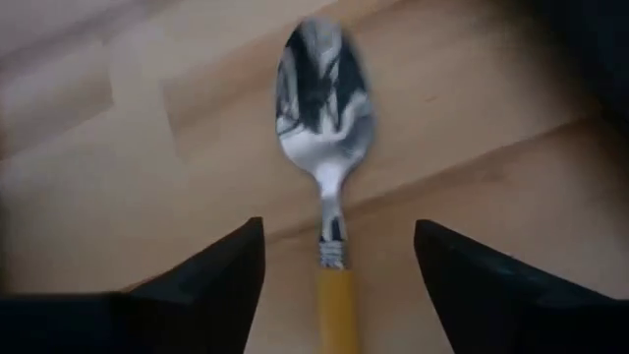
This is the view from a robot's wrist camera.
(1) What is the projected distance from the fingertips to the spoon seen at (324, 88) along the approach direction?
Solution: 4.3 centimetres
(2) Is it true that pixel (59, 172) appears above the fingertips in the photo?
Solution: yes
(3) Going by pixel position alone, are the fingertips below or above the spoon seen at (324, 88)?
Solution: below
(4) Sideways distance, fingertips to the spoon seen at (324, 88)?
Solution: 0.7 centimetres to the left
